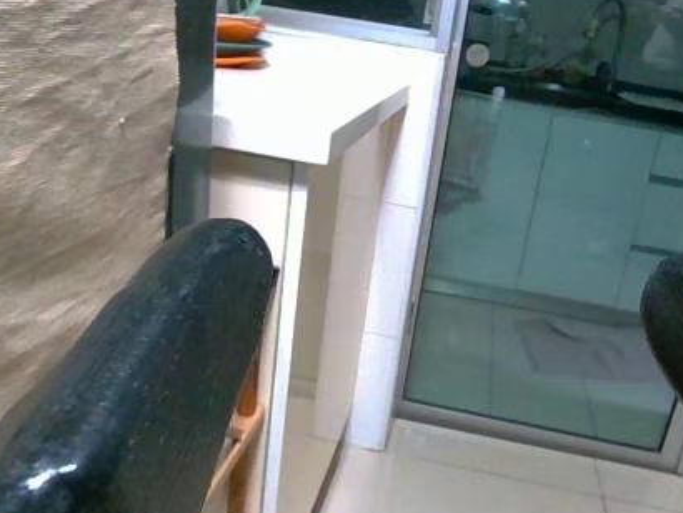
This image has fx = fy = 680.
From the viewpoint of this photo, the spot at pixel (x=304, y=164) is 67.7 cm away.
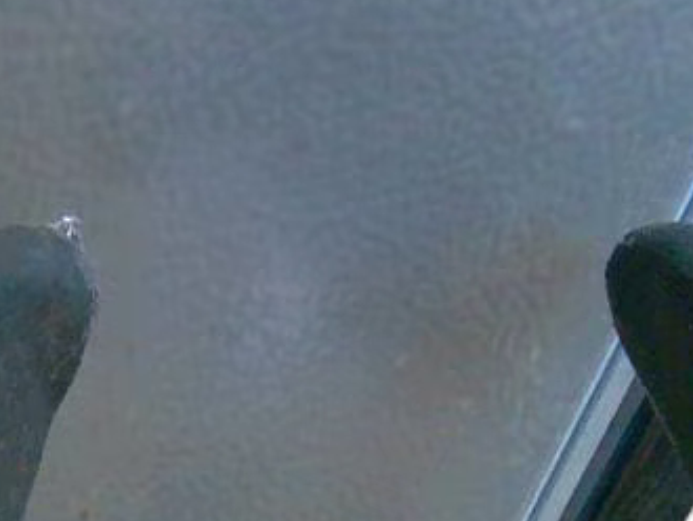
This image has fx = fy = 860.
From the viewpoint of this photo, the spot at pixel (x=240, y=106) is 14.3 cm away.
